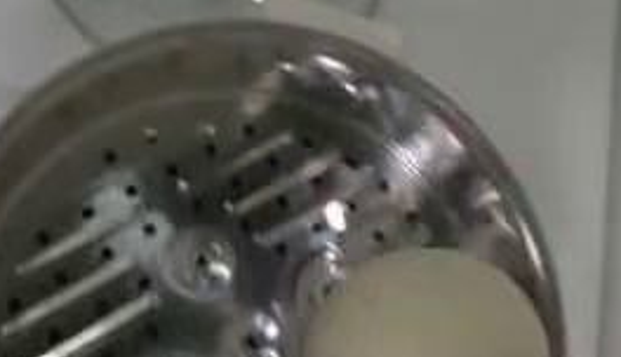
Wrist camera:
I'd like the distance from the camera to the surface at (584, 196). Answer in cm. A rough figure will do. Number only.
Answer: 65
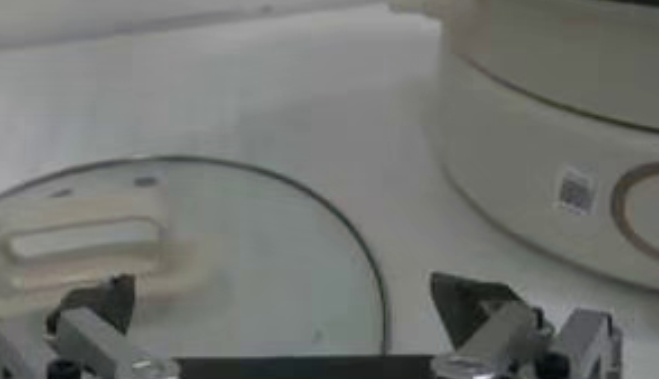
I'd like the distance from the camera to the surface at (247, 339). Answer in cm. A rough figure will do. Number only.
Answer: 35
